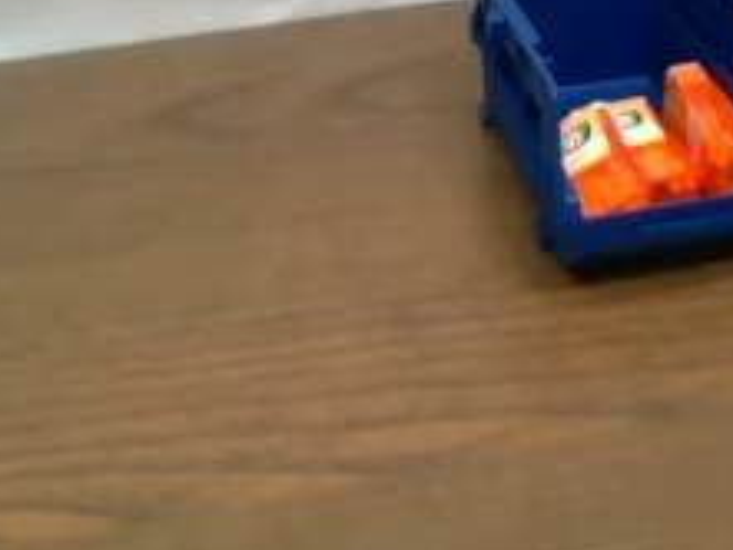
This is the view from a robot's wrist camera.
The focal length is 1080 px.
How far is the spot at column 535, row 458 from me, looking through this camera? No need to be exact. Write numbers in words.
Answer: Three hundred thirty-three millimetres.
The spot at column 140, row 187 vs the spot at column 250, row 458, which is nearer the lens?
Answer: The spot at column 250, row 458.
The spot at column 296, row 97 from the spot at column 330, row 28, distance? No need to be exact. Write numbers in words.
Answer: Eighty-two millimetres.
